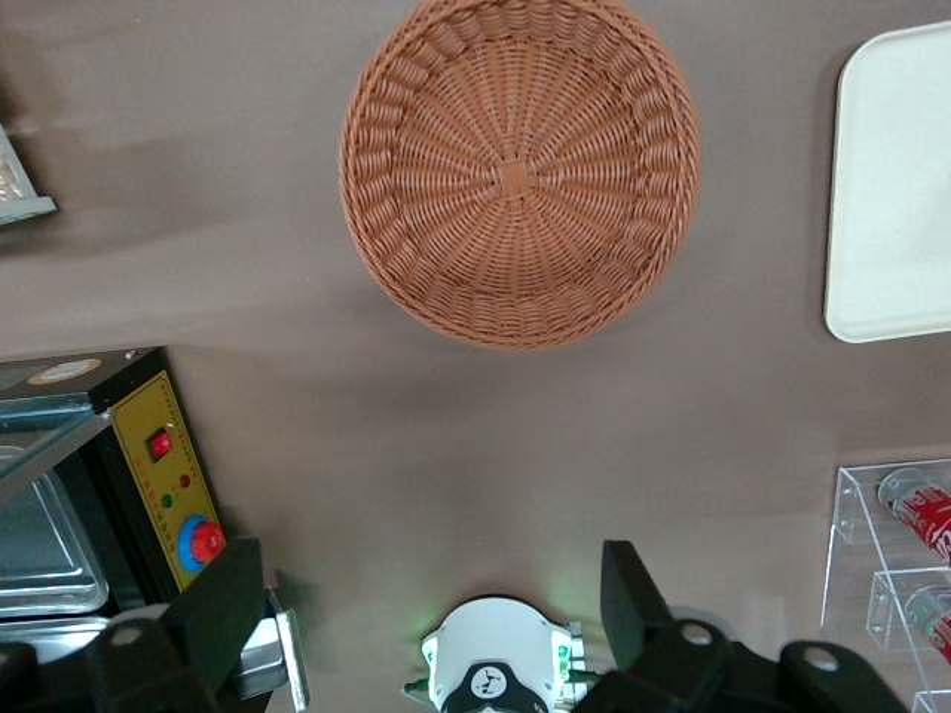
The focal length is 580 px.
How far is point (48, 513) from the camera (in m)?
0.516
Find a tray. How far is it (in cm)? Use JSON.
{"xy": [895, 193], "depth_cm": 50.9}
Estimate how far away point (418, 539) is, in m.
0.680
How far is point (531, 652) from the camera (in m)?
0.644
